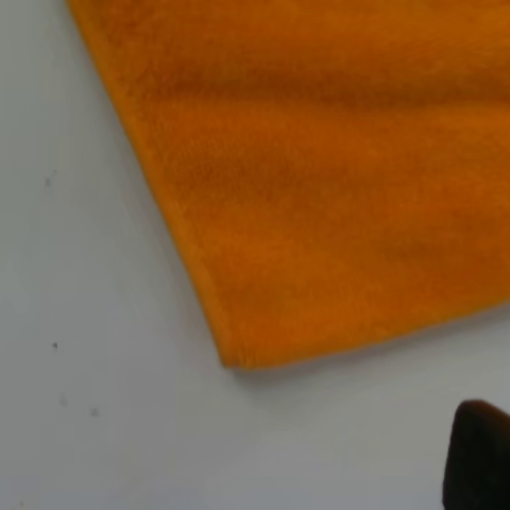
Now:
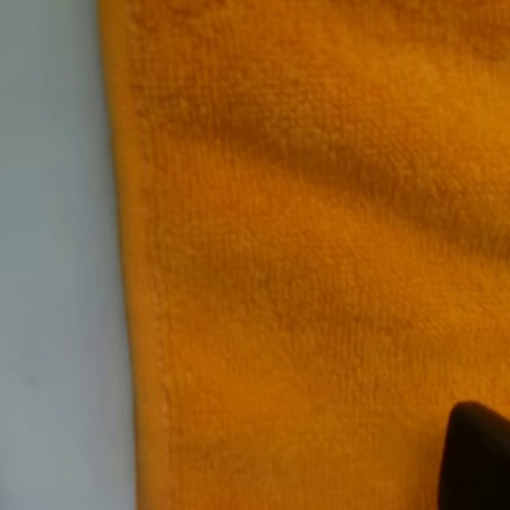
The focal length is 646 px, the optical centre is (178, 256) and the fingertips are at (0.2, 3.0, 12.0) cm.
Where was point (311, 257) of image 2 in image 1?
[264, 147]
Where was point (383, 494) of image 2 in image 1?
[376, 292]
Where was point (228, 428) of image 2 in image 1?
[252, 274]
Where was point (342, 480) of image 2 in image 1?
[344, 291]
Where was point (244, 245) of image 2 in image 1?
[219, 152]
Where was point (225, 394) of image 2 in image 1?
[243, 253]
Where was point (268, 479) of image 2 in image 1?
[291, 302]
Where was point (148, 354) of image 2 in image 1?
[185, 241]
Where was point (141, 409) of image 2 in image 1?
[193, 276]
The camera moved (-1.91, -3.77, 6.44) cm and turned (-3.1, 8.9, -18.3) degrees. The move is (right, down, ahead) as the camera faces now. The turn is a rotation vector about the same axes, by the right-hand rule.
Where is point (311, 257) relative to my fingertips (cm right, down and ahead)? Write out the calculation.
Match in image 1: (264, 147)
Lens distortion: small
Without the rotation = (264, 147) rotated by (3.1, -8.9, 18.3) degrees = (200, 130)
Parallax in y = 130 - 257 = -127 px
Pixels from centre = 130 - 256 = -126 px
Depth = (focal length * move down - pixels from centre * move ahead) / parallax = (646 * (-3.77) - (-126) * 6.44) / (-127) = (-2435.42 - (-811.44)) / (-127) = -1623.98 / (-127) = 12.8 cm
Right of the camera = (x - centre x) * depth / focal length = (311 - 178) * 12.8 / 646 = 2.6 cm
Down from the camera = (y - centre y) * depth / focal length = (257 - 256) * 12.8 / 646 = 0.0 cm
From the fingertips = (right, down, depth) - fingertips = (2.6, 0.0, 12.8) - (0.2, 3.0, 12.0) = (2.4, -3.0, 0.8) cm
Would the fingertips close on that exact spot? no
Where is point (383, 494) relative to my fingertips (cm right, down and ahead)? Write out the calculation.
Match in image 1: (376, 292)
Lens distortion: small
Without the rotation = (376, 292) rotated by (3.1, -8.9, 18.3) degrees = (257, 300)
Parallax in y = 300 - 494 = -194 px
Pixels from centre = 300 - 256 = 44 px
Depth = (focal length * move down - pixels from centre * move ahead) / parallax = (646 * (-3.77) - 44 * 6.44) / (-194) = (-2435.42 - 283.36) / (-194) = -2718.78 / (-194) = 14.0 cm
Right of the camera = (x - centre x) * depth / focal length = (383 - 178) * 14.0 / 646 = 4.4 cm
Down from the camera = (y - centre y) * depth / focal length = (494 - 256) * 14.0 / 646 = 5.2 cm
From the fingertips = (right, down, depth) - fingertips = (4.4, 5.2, 14.0) - (0.2, 3.0, 12.0) = (4.2, 2.2, 2.0) cm
Would the fingertips close on that exact spot? no
